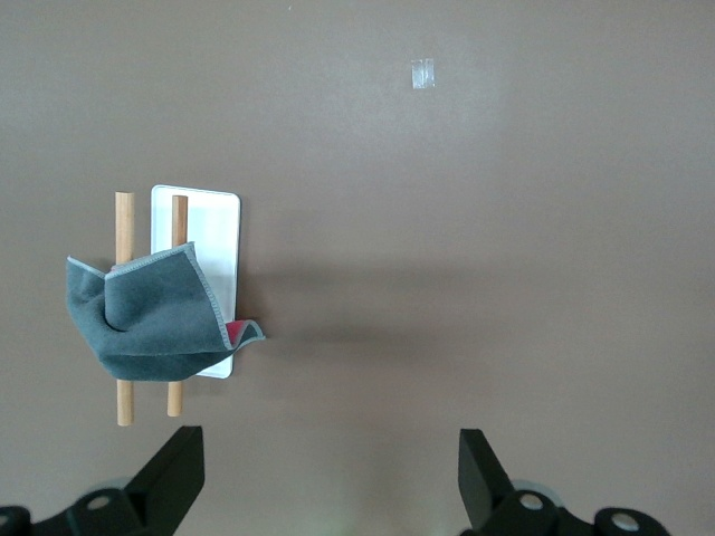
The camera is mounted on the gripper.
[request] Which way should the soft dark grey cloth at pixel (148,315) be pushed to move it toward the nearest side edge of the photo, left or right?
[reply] Left
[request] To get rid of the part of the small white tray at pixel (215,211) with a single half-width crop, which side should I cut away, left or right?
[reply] Left
